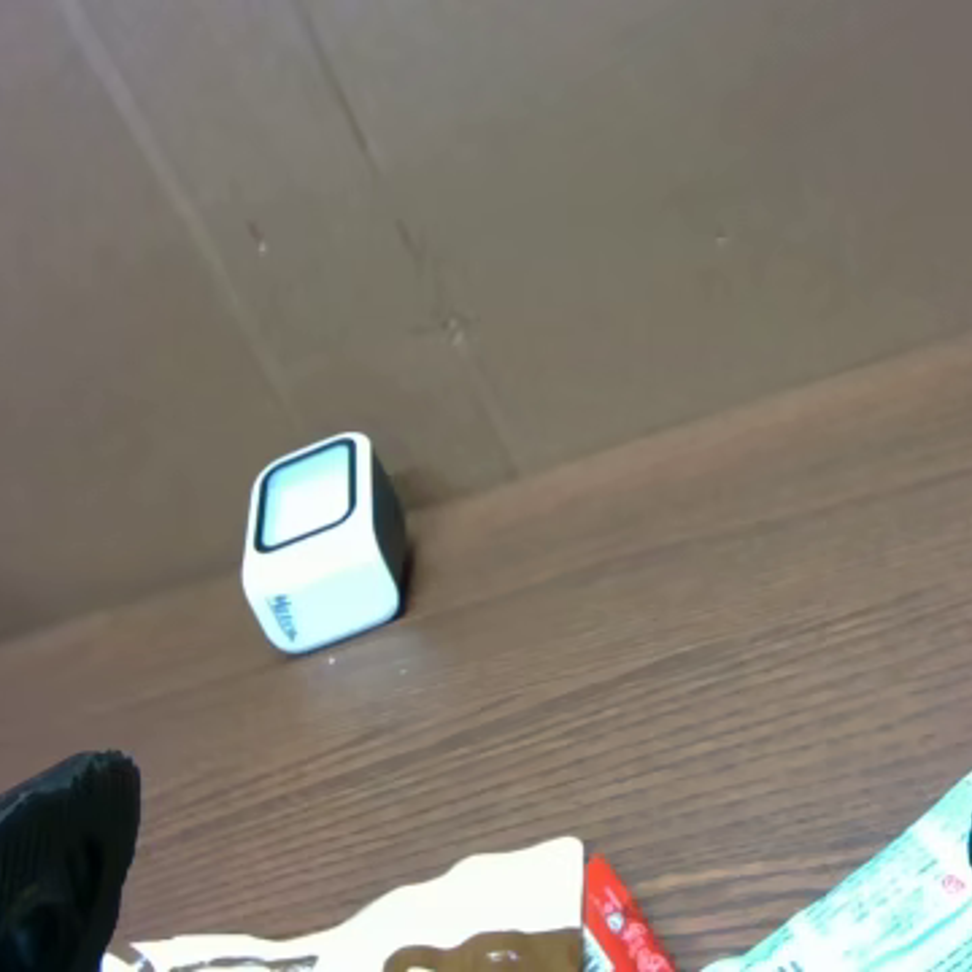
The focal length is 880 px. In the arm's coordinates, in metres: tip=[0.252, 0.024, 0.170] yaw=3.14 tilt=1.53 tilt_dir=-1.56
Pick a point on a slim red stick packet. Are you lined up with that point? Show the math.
Slim red stick packet: pixel (616, 930)
Going straight down, the gripper lands: below the picture
Gap right in the picture ≈ -0.049 m
Gap up in the picture ≈ 0.114 m
Picture right, in the arm's axes = (cos(yaw), sin(yaw)) = (cos(3.14), sin(3.14)) = (-1.000, 0.002)
Picture up, in the arm's axes = (-sin(yaw), cos(yaw)) = (-0.002, -1.000)
Move = gap right · picture right + gap up · picture up = -0.049 · (-1.000, 0.002) + 0.114 · (-0.002, -1.000) = (0.049, -0.114) m
Goal = tip + move = (0.252, 0.024) + (0.049, -0.114) = (0.301, -0.090) m
Length of the move = √(0.049² + (-0.114)²) = 0.124 m
Lined up (within 0.02 m)? 0.124 ≥ 0.02, so no
